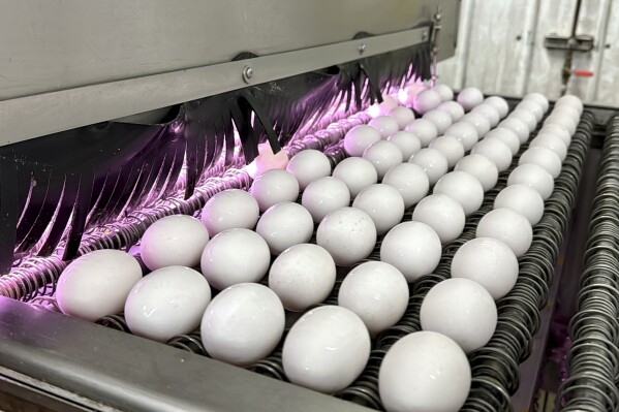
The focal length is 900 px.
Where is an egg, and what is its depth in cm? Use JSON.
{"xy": [326, 349], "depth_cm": 46.0}
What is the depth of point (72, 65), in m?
0.494
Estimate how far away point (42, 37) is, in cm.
48.1
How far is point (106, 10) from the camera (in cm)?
50.5
